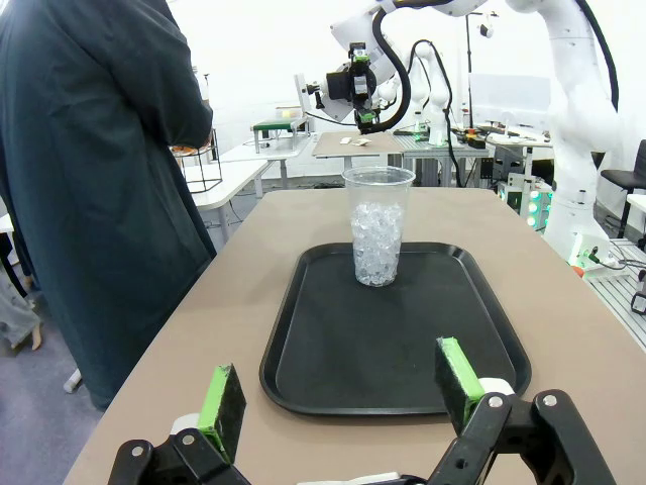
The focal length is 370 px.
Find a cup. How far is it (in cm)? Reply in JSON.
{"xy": [379, 227], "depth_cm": 44.3}
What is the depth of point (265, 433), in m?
0.284
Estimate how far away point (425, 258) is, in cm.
55.5
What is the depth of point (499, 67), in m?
3.016
